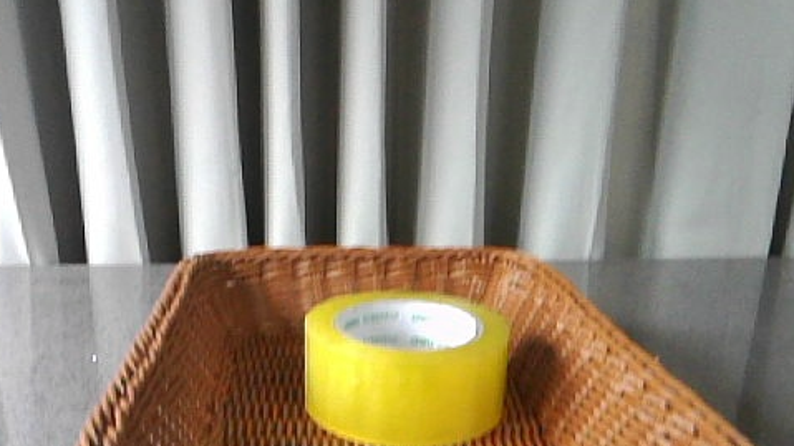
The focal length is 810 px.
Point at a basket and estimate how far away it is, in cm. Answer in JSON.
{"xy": [123, 435], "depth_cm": 31.2}
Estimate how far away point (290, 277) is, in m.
0.559
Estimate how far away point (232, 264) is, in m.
0.553
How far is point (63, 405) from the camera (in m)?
0.485
